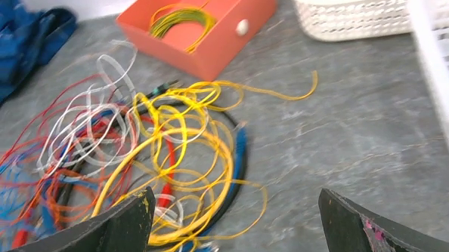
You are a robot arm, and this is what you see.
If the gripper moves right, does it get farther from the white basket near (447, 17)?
No

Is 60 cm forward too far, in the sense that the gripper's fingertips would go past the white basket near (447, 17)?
Yes

